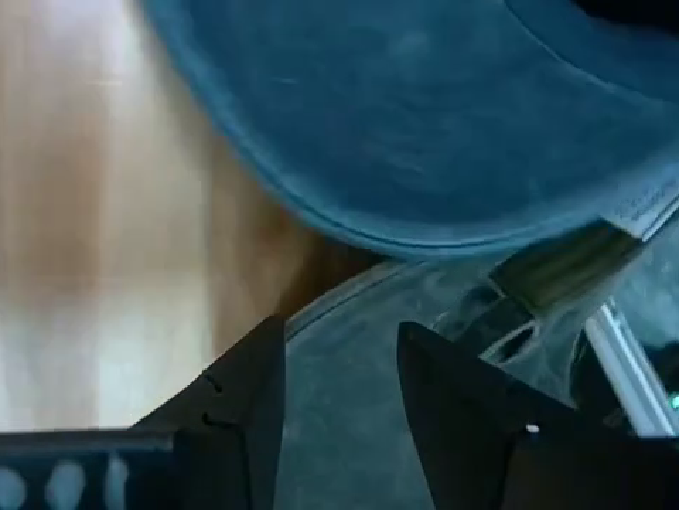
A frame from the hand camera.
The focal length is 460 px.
Operator: How far apart are the point at x=326, y=71 and the point at x=334, y=80 in real space, point to point?
Robot: 0.003 metres
Operator: For this image, determine the depth of the point at x=253, y=207.
Robot: 0.118 metres
Operator: How far apart are the point at x=492, y=159 and the point at x=253, y=207 in real space, point to point?
Robot: 0.061 metres
Operator: For the point at x=207, y=94 and the point at x=672, y=146, whose distance to the camera is larger?
Robot: the point at x=672, y=146
Operator: So how far away from us is the point at x=334, y=80 in this picture?
Robot: 0.110 metres
